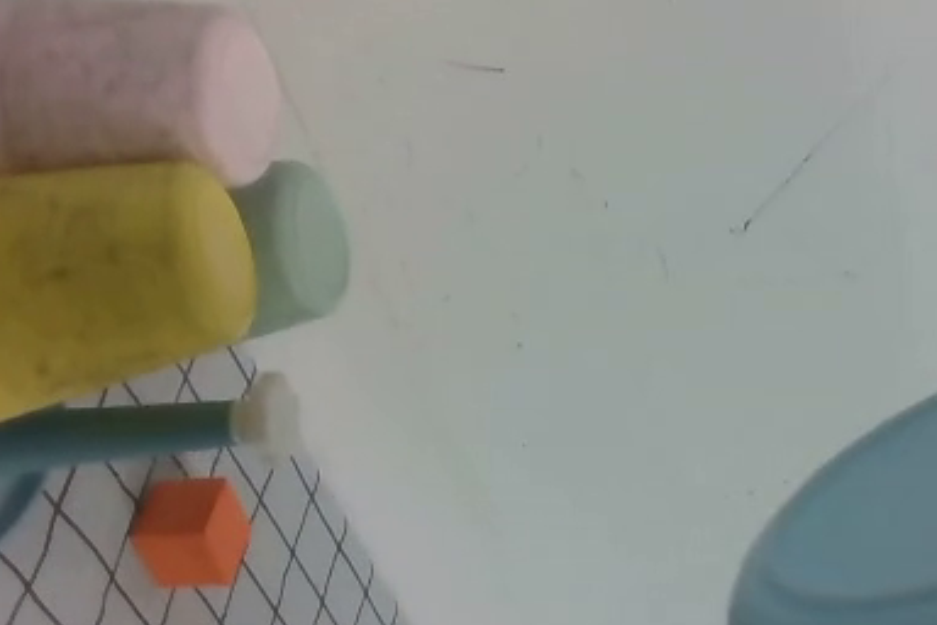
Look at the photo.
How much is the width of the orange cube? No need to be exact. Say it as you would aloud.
Six centimetres
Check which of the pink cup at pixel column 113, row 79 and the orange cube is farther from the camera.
The orange cube
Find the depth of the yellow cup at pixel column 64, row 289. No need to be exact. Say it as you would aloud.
Forty-eight centimetres
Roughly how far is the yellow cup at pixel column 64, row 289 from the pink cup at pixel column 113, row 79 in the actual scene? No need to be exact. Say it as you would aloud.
Eight centimetres
